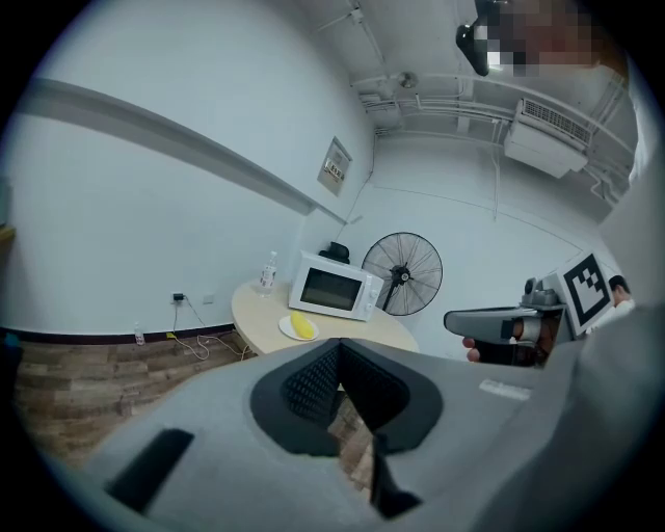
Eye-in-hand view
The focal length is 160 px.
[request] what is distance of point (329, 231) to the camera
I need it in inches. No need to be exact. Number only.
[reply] 79
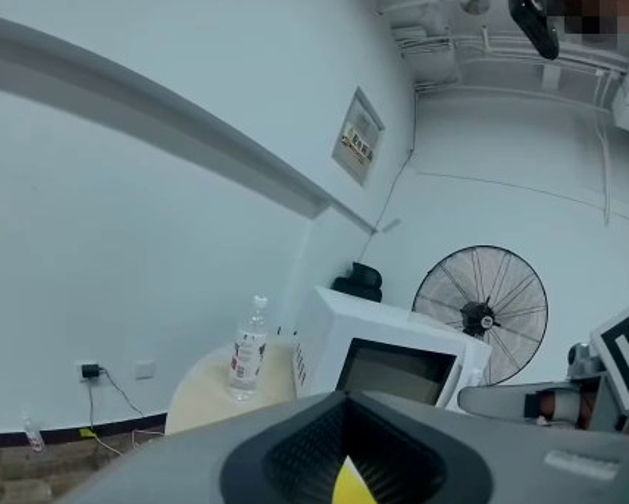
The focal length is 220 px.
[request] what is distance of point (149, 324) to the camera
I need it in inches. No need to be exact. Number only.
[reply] 33
